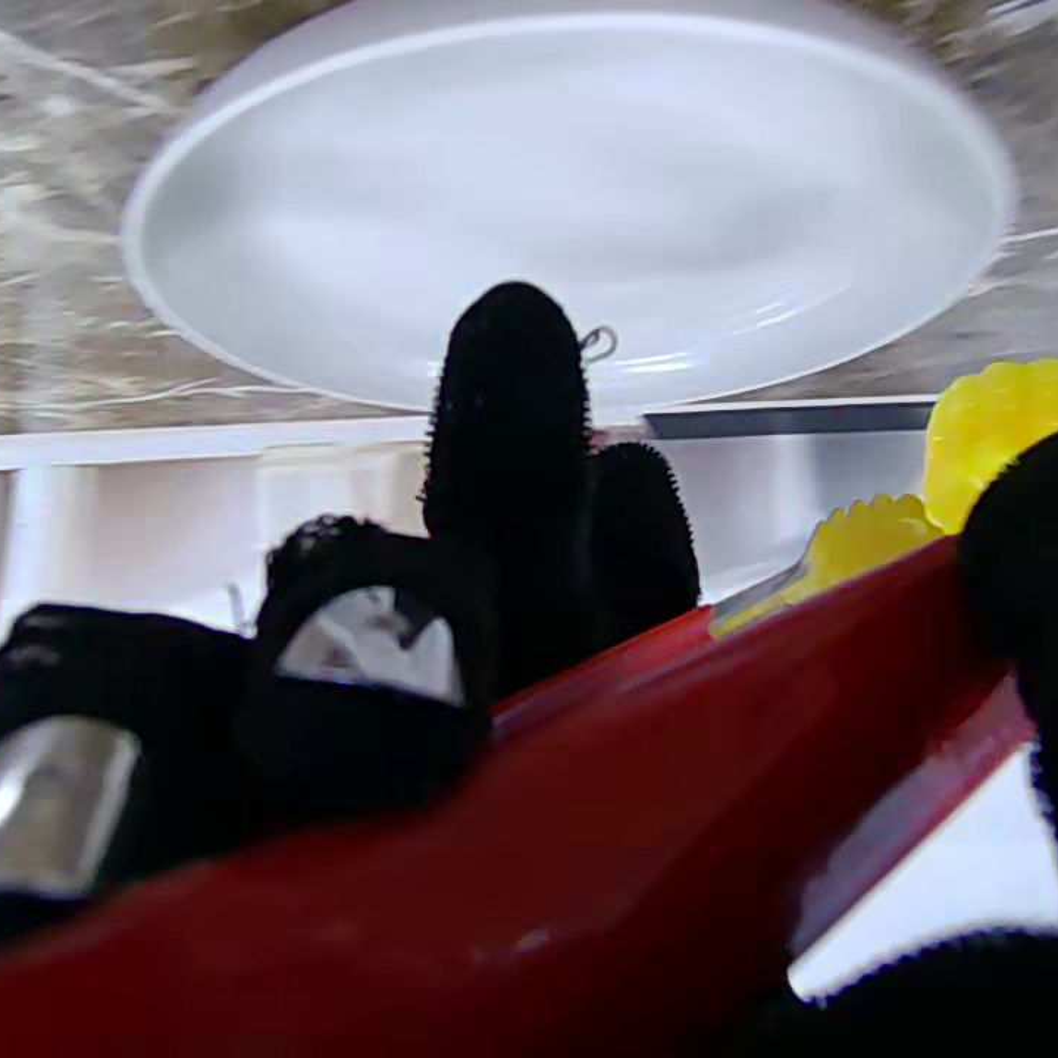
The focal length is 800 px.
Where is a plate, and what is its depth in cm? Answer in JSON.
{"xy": [707, 163], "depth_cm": 22.8}
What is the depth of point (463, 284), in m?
0.301
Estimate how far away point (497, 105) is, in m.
0.203
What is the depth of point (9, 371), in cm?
43.4
